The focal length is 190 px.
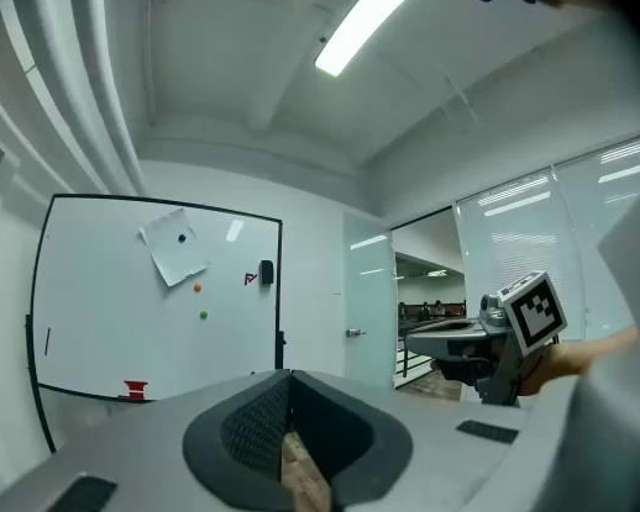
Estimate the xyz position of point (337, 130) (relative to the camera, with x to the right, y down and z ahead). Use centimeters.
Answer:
(28.4, -173.5, 238.9)

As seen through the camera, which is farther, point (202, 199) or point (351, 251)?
point (351, 251)

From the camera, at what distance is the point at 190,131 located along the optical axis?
1.623 meters

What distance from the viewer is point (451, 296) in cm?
241.2

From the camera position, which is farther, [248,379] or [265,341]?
[265,341]

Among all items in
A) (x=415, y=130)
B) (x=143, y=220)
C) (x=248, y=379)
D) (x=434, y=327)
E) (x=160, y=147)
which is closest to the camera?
(x=248, y=379)

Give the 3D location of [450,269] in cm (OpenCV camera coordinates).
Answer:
(173.5, 14.0, 228.5)

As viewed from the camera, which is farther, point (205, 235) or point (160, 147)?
point (160, 147)

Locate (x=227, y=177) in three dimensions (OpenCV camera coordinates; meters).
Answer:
(-0.874, -0.802, 1.649)

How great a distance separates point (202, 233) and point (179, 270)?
19.7cm

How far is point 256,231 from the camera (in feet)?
2.927

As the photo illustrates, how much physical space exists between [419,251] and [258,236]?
2555mm

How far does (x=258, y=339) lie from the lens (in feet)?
2.531

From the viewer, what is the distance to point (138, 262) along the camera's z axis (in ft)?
1.835

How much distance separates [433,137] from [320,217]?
1.879 metres

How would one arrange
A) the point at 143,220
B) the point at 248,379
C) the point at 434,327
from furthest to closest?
the point at 143,220 > the point at 434,327 > the point at 248,379

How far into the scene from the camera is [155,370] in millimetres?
488

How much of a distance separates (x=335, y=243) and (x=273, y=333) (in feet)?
4.786

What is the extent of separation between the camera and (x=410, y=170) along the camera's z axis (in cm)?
247.5

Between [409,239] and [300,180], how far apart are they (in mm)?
1816

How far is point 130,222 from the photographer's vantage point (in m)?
0.565

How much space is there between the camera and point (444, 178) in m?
2.072

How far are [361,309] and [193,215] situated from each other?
1.915 meters
